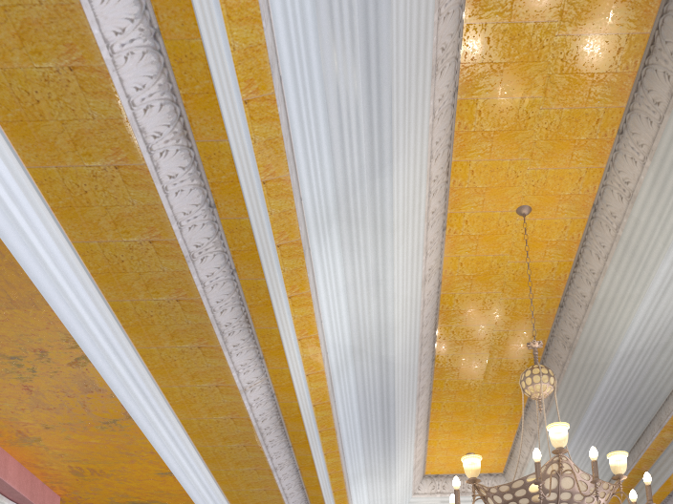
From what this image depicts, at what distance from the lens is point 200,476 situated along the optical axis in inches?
184

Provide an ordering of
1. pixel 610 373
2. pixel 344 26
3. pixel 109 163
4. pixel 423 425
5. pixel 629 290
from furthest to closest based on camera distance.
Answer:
pixel 423 425 → pixel 610 373 → pixel 629 290 → pixel 344 26 → pixel 109 163

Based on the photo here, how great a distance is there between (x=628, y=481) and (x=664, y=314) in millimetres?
2240

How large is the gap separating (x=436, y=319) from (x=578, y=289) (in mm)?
1077

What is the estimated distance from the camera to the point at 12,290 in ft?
9.76

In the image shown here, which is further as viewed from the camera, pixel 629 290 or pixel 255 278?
pixel 629 290

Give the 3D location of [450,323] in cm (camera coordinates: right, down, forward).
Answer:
(87, 52, 635)

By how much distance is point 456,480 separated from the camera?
413 cm

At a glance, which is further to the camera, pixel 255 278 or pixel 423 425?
pixel 423 425

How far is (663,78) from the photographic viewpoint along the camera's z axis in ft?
14.1

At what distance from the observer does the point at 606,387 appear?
613cm

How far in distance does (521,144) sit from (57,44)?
2.71 m

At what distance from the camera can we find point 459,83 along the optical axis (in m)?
4.54

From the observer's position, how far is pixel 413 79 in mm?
4057

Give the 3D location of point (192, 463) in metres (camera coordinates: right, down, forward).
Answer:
(-0.81, 1.14, 4.50)

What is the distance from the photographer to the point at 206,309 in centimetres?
410

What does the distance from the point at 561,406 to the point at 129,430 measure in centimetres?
414

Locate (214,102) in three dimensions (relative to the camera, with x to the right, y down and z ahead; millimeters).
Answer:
(-421, -491, 3208)

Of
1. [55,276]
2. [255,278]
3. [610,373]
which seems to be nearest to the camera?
[55,276]

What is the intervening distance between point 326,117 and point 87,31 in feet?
4.40

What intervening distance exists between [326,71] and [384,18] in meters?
0.33

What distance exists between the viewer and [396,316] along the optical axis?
17.7ft

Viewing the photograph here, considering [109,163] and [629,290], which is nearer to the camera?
[109,163]
